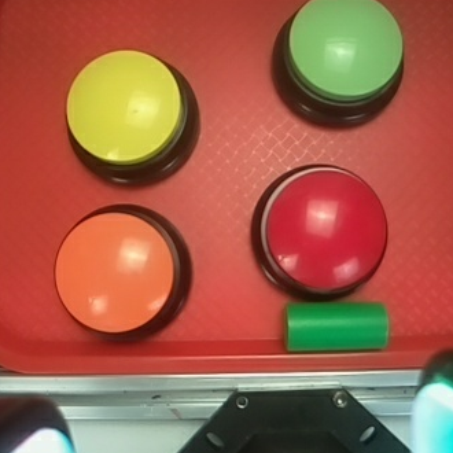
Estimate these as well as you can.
The real-world width of the orange button located at (115, 269) is close to 69 mm.
Edge to edge, the red button located at (323, 225) spans 75 mm.
The orange button located at (115, 269) is at a depth of 261 mm.
